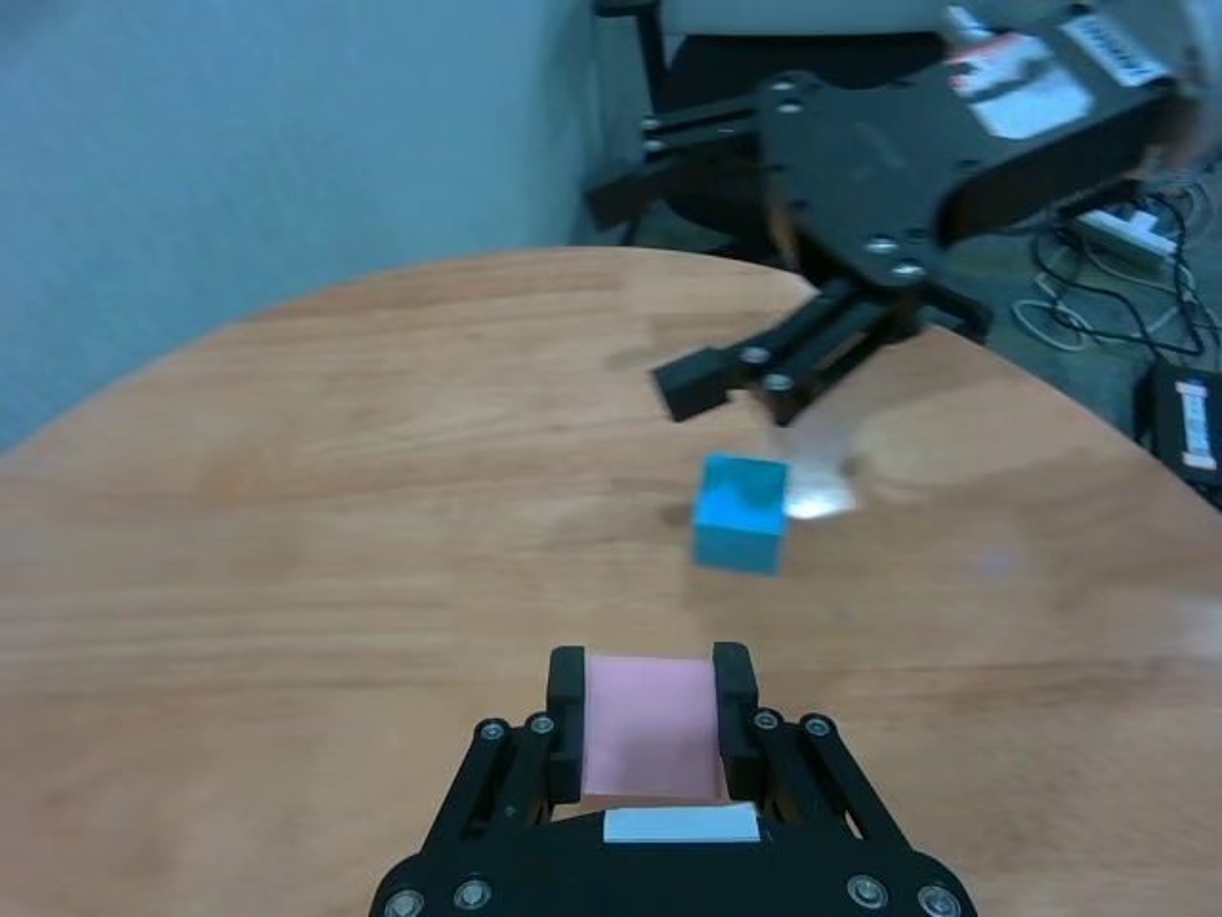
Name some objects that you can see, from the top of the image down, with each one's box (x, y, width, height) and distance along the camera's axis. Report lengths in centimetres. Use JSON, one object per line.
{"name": "black chair", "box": [596, 0, 349, 260], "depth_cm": 109.0}
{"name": "white power strip", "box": [1075, 210, 101, 65], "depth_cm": 131.9}
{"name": "black power adapter", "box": [1136, 359, 86, 145], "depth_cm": 109.8}
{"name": "blue cube", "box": [693, 453, 96, 122], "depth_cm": 25.6}

